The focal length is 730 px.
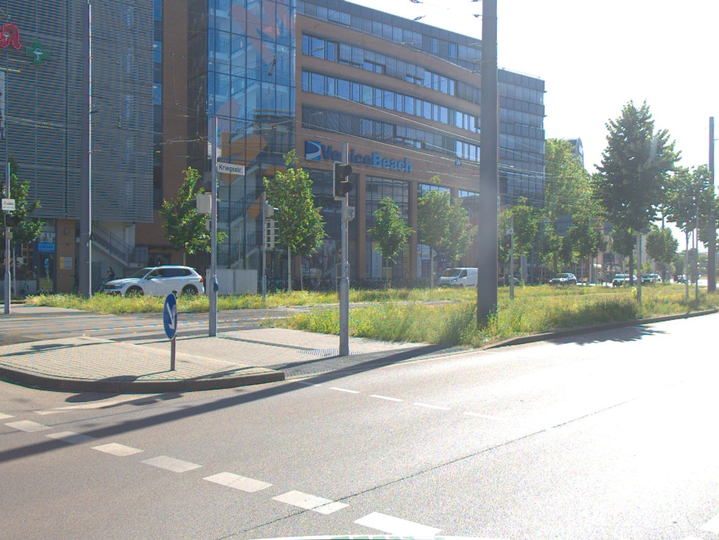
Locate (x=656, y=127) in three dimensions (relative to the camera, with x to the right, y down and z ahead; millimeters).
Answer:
(9873, -4521, 24245)

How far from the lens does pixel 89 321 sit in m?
20.0

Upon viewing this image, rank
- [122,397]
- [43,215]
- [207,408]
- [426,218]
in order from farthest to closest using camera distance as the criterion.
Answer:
1. [43,215]
2. [426,218]
3. [122,397]
4. [207,408]

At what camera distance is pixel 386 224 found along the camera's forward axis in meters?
58.7

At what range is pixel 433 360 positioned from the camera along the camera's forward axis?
39.4 feet

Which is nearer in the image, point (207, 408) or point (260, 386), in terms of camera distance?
point (207, 408)

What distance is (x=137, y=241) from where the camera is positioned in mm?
55522

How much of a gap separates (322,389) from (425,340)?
6.01m

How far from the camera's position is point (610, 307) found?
19.8 meters

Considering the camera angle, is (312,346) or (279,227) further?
(279,227)

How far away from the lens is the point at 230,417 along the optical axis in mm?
7375

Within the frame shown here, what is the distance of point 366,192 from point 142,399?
62123 mm

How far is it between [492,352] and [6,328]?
11.9 m

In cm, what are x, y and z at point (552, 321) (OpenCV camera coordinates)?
(461, 119, 1746)

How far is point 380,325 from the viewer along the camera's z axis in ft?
50.5

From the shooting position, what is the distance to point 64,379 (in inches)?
354

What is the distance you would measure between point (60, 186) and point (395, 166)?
35.1 meters

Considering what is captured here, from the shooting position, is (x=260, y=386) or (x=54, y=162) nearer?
(x=260, y=386)

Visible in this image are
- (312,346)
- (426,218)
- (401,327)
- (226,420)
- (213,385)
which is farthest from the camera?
(426,218)

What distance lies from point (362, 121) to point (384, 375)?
2391 inches

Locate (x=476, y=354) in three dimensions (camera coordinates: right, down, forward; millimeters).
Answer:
(2072, 1424, 12912)

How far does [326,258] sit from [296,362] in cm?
5581

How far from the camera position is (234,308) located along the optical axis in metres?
27.5
